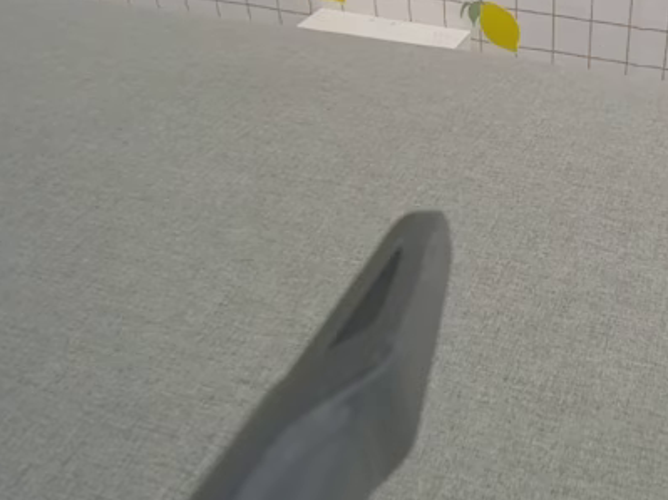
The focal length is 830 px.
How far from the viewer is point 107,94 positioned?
50.1 cm

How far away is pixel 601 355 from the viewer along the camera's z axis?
30.0 cm

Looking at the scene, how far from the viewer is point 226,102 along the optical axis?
482 millimetres

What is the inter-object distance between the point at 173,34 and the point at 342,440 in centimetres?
52.9

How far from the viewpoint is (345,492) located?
0.274ft

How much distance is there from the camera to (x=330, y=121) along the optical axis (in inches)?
17.94

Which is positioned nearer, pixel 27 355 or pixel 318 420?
pixel 318 420

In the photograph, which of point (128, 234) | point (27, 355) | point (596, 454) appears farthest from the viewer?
point (128, 234)

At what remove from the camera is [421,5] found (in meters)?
1.06

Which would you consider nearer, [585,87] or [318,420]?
[318,420]

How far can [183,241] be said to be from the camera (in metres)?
0.39

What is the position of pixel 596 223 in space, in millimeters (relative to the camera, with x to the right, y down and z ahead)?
(116, -10, 359)

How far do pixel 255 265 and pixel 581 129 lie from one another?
0.598ft

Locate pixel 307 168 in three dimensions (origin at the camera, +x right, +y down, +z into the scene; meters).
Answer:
(-0.011, -0.040, 0.418)

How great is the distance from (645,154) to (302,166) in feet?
0.56

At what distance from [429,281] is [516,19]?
97.4 cm

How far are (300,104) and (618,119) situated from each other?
0.17 metres

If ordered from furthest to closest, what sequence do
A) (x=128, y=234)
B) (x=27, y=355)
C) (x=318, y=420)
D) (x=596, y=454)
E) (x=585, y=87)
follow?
(x=585, y=87) → (x=128, y=234) → (x=27, y=355) → (x=596, y=454) → (x=318, y=420)

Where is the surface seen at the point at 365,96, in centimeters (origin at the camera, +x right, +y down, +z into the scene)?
(1.8, -8.7, 47.8)

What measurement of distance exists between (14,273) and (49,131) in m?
0.11

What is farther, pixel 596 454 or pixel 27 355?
pixel 27 355

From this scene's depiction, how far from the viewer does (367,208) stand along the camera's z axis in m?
0.39

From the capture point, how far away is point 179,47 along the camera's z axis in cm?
55.7
